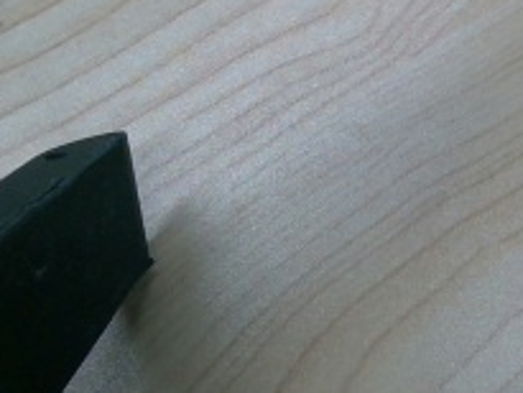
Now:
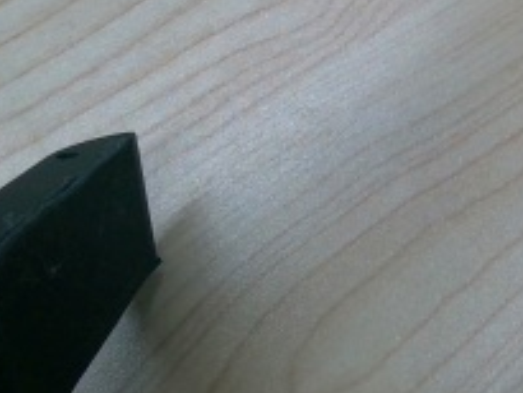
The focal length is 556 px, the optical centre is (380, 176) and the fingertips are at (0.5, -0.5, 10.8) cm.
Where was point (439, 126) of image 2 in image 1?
[491, 145]
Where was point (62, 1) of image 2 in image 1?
[103, 10]
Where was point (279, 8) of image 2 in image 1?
[324, 21]
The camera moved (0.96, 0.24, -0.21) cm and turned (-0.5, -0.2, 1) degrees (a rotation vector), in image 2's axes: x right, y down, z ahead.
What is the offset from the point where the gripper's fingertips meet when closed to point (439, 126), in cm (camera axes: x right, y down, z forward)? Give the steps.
Match in image 1: (491, 145)
Lens distortion: small
Corrected for the turn = (491, 145) rotated by (0.5, 0.2, -1) degrees = (492, 138)
Parallax in x = 492 - 439 = 53 px
Pixels from centre = 492 - 380 = 112 px
Depth = (focal length × move right - pixels from centre × move ahead) / parallax = (556 × 0.96 - 112 × (-0.21)) / 53 = (533.76 - (-23.52)) / 53 = 557.28 / 53 = 10.5 cm
Right of the camera = (x - centre x) × depth / focal length = (439 - 380) × 10.5 / 556 = 1.1 cm
Down from the camera = (y - centre y) × depth / focal length = (126 - 176) × 10.5 / 556 = -0.9 cm
Offset = (right, down, depth) - fingertips = (1.1, -0.9, 10.5) - (0.5, -0.5, 10.8) = (0.6, -0.4, -0.3) cm
Between the fingers? yes
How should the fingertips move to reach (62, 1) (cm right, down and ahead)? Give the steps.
Match in image 1: (103, 10)
Lens distortion: small
Corrected for the turn = (103, 10) rotated by (0.5, 0.2, -1) degrees = (102, 10)
Parallax in x = 102 - 62 = 40 px
Pixels from centre = 102 - 380 = -278 px
Depth = (focal length × move right - pixels from centre × move ahead) / parallax = (556 × 0.96 - (-278) × (-0.21)) / 40 = (533.76 - 58.38) / 40 = 475.38 / 40 = 11.9 cm
Right of the camera = (x - centre x) × depth / focal length = (62 - 380) × 11.9 / 556 = -6.8 cm
Down from the camera = (y - centre y) × depth / focal length = (1 - 176) × 11.9 / 556 = -3.7 cm
Offset = (right, down, depth) - fingertips = (-6.8, -3.7, 11.9) - (0.5, -0.5, 10.8) = (-7.3, -3.2, 1.1) cm
Between the fingers? no
